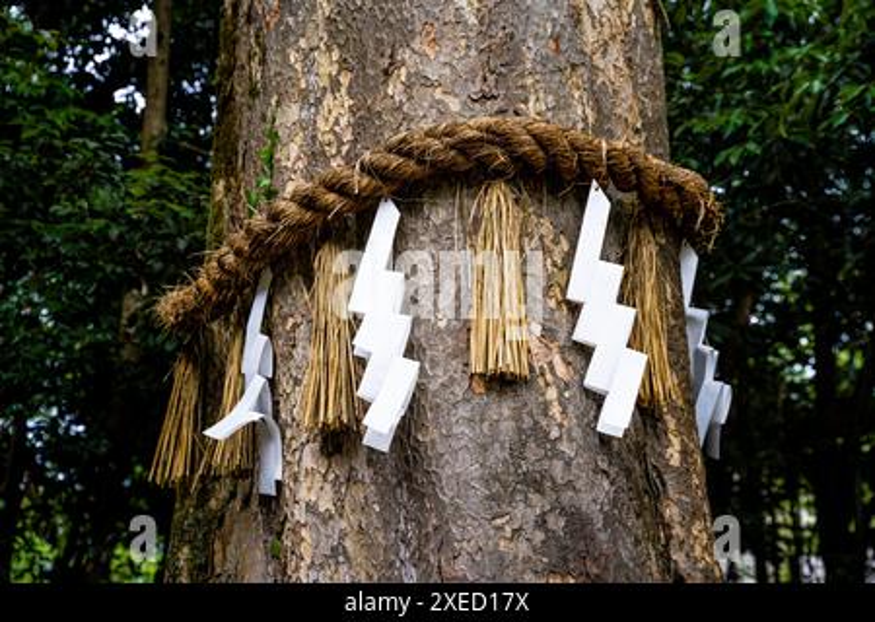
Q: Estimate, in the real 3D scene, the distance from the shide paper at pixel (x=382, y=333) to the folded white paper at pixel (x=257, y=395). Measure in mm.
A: 262
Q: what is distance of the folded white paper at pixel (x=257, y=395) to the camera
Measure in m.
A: 2.499
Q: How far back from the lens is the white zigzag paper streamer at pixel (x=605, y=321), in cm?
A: 241.7
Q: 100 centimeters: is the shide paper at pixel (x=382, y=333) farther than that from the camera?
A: Yep.
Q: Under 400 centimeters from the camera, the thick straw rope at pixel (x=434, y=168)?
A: Yep.
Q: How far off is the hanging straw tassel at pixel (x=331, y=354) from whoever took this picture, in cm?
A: 244.1
